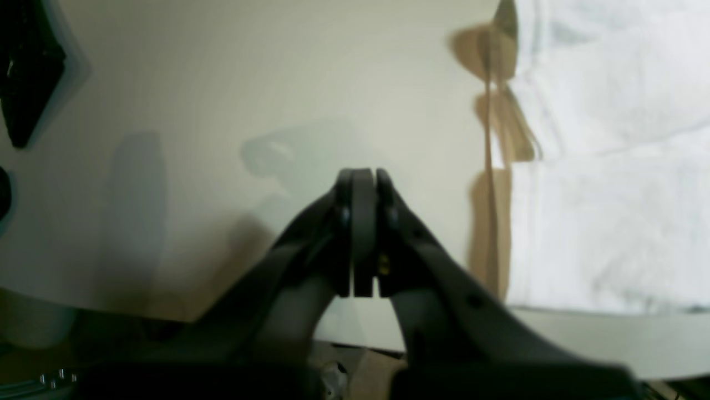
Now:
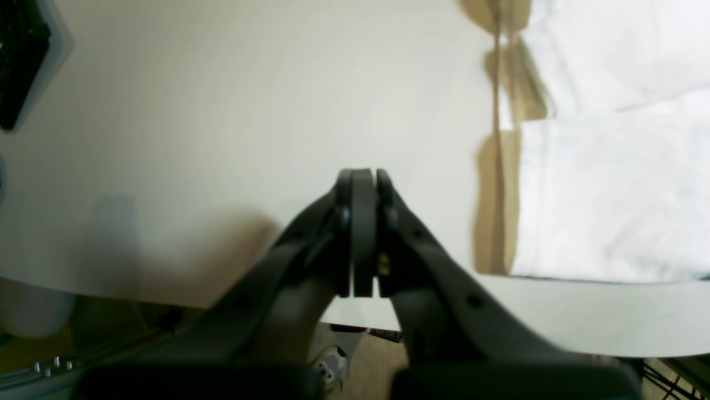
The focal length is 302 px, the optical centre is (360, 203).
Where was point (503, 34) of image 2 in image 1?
[493, 81]
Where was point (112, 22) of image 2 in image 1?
[128, 51]
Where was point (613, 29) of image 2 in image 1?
[597, 78]
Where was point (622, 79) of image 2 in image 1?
[606, 124]
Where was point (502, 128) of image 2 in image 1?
[494, 166]
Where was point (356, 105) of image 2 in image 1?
[359, 138]
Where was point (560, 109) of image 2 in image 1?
[545, 152]
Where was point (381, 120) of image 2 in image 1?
[382, 154]
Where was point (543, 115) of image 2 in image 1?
[531, 157]
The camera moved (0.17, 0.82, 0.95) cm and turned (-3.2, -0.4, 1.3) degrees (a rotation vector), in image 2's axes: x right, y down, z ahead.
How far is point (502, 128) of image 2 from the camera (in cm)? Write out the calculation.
Same point in image 1: (494, 166)
Lens distortion: small
With the camera's turn undone = (494, 166) rotated by (3.2, 0.4, -1.3) degrees = (497, 145)
Disparity in y = 145 - 128 = 17 px
Pixels from centre = 145 - 203 = -58 px
Depth = (focal length * move down - pixels from centre * move ahead) / disparity = (302 * 0.82 - (-58) * 0.95) / 17 = (247.64 - (-55.1)) / 17 = 302.74 / 17 = 17.8 cm
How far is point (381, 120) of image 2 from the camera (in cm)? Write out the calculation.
Same point in image 1: (382, 154)
Lens distortion: small
With the camera's turn undone = (382, 154) rotated by (3.2, 0.4, -1.3) degrees = (383, 136)
Disparity in y = 136 - 120 = 16 px
Pixels from centre = 136 - 203 = -67 px
Depth = (focal length * move down - pixels from centre * move ahead) / disparity = (302 * 0.82 - (-67) * 0.95) / 16 = (247.64 - (-63.65)) / 16 = 311.29 / 16 = 19.5 cm
